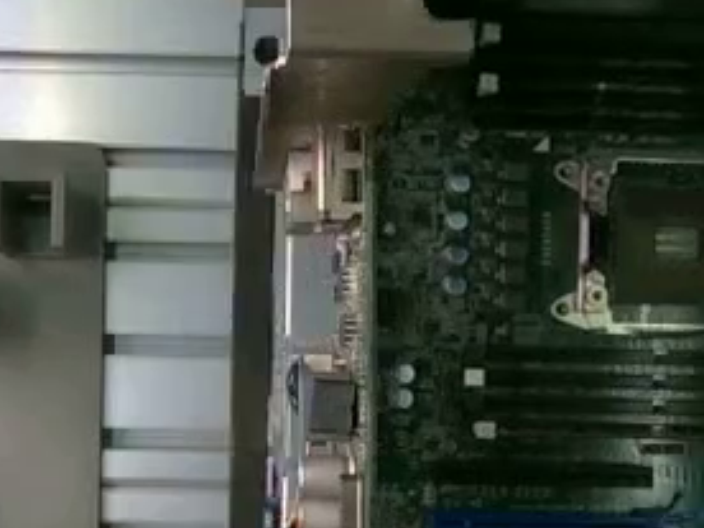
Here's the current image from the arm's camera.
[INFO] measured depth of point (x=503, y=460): 409 mm.
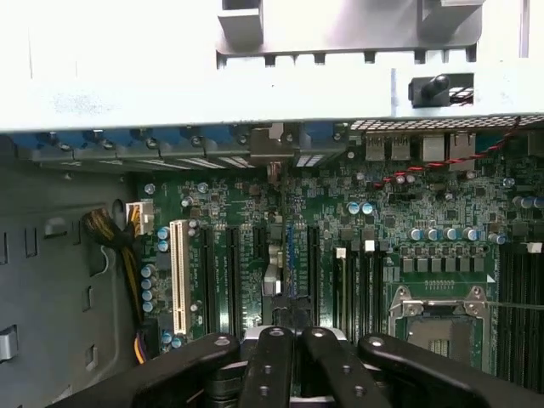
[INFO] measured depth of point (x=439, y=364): 89 mm.
